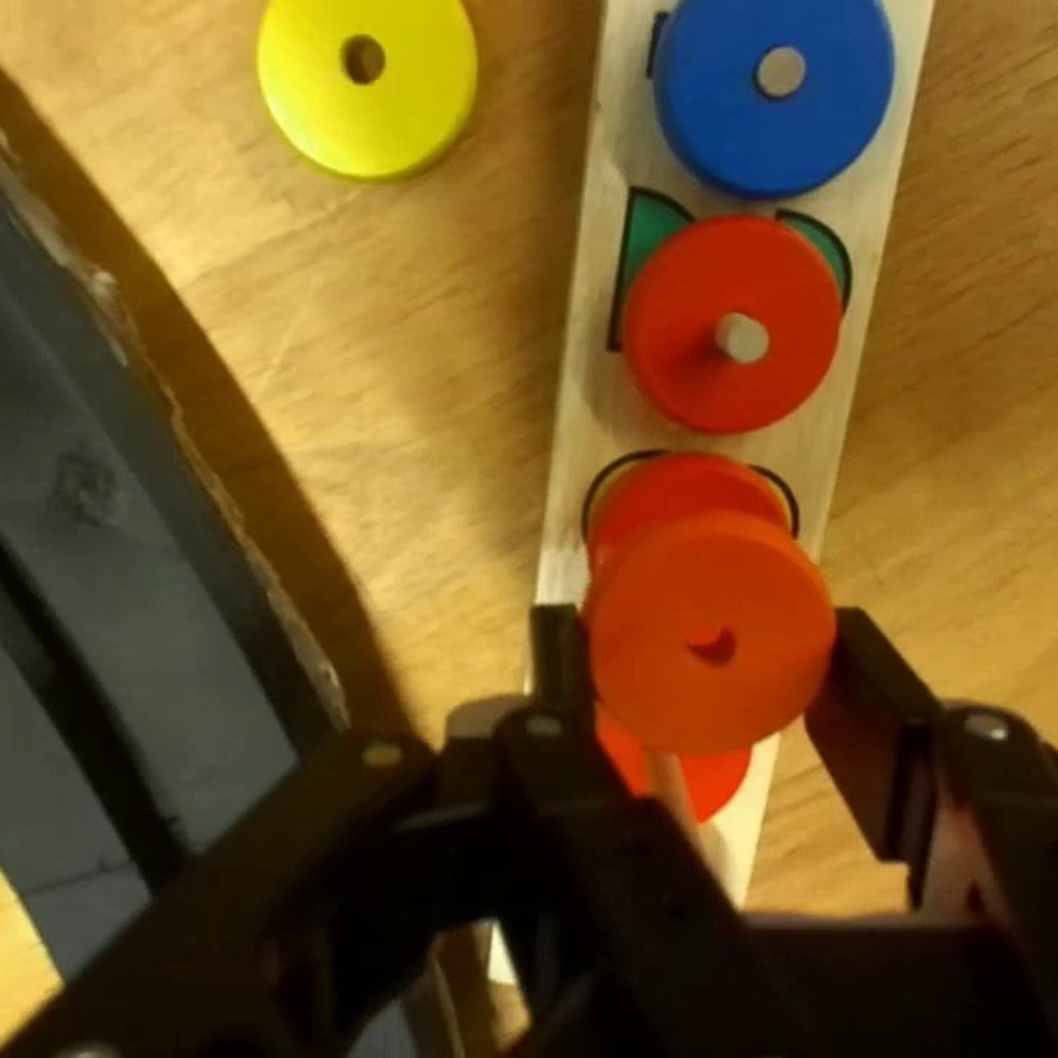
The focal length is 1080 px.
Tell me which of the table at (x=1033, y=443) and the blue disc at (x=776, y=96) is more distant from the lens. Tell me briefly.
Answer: Farther: the table
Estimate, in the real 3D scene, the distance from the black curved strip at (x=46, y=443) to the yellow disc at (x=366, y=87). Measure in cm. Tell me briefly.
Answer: I get 7.9 cm.
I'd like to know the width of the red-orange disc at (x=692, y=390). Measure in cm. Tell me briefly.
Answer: 3.6 cm, roughly.
